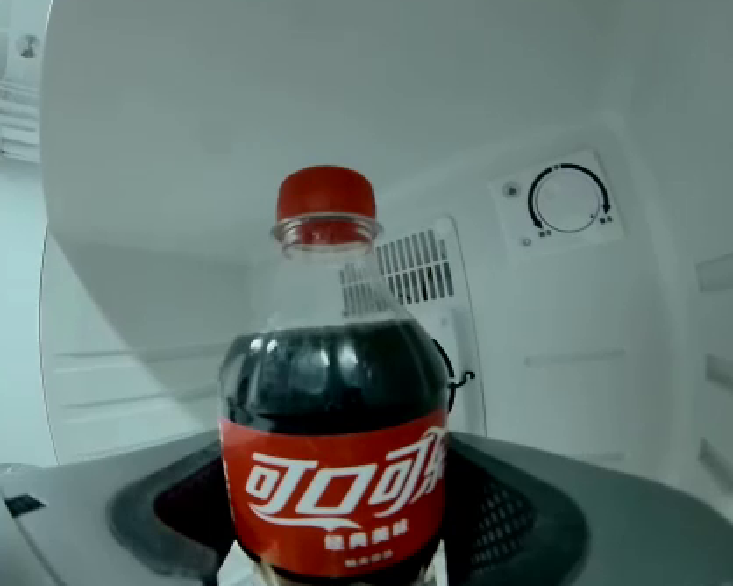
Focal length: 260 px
depth of the cola bottle at (335, 474): 43 millimetres
the point at (372, 67) camera depth: 87 millimetres
nearest to cam (the point at (412, 188)|the point at (398, 151)): The point at (398, 151)
the point at (107, 383) depth estimate: 151 millimetres
the point at (362, 293) depth (from camera): 62 millimetres
Euclidean distance the cola bottle at (335, 474) to the point at (372, 67): 130 millimetres
the point at (558, 204)/the point at (320, 95) farther from lens: The point at (558, 204)
